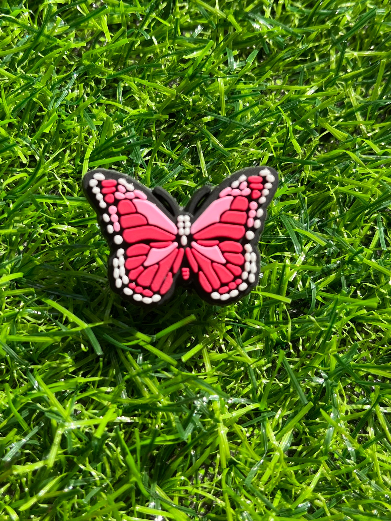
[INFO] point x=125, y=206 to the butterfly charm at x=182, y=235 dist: 0.4 in.
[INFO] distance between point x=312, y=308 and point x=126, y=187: 1.7 in.
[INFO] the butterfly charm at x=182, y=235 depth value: 4.7 in.
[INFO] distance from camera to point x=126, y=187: 4.6 in.
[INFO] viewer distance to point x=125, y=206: 4.6 in.
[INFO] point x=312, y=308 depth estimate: 5.2 in.
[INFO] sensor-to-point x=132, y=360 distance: 4.9 in.
